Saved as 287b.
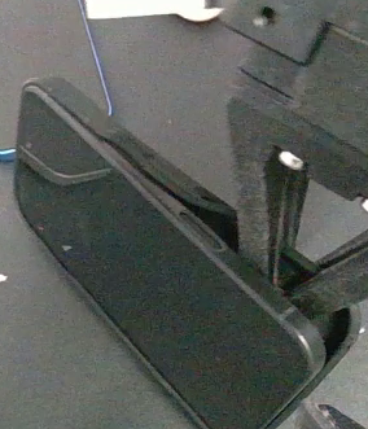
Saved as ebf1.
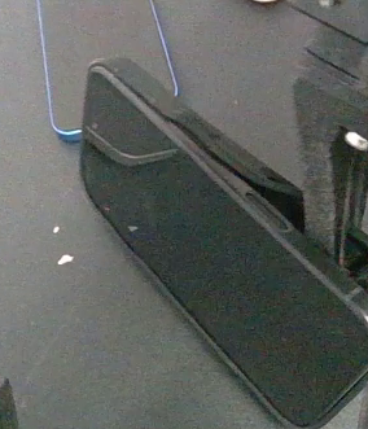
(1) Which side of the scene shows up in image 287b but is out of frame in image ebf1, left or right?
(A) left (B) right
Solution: (B)
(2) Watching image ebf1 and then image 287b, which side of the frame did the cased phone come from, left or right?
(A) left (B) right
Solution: (B)
